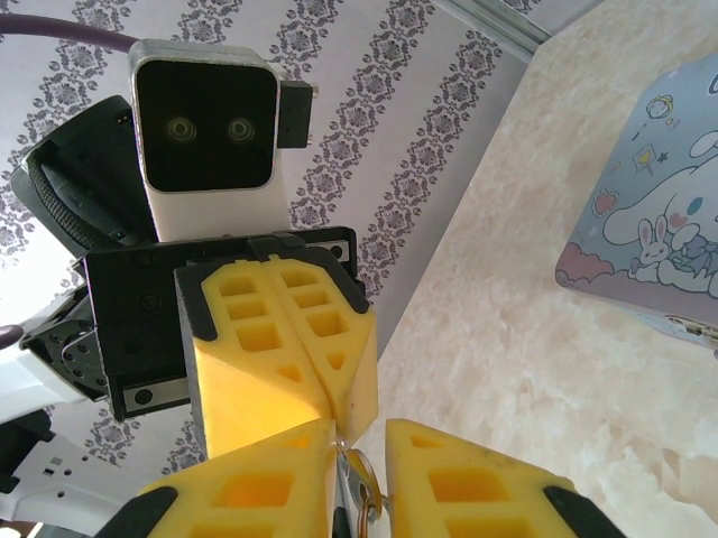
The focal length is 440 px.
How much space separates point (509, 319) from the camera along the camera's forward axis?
0.413 metres

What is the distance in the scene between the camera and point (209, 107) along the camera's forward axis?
0.138 metres

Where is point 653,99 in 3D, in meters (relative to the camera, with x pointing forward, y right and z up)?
(0.235, 0.159, 0.094)

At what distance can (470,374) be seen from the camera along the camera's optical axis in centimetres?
43.2

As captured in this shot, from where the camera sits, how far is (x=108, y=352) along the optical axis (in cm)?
14.8

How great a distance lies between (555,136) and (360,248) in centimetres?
35.2

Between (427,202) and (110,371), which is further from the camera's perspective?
(427,202)

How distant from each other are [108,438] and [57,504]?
0.335m

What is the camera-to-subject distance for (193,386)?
12.0 cm

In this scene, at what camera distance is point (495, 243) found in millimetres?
513

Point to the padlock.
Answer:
(362,480)

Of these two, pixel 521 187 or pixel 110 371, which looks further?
pixel 521 187

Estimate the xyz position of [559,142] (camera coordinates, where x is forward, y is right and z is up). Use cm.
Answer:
(47.8, 21.8, 14.3)

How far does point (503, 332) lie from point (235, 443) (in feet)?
1.143

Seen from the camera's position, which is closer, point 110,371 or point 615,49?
point 110,371

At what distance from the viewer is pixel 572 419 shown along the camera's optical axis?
28.9 cm

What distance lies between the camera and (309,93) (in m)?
0.153

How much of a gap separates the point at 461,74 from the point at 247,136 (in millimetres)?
679
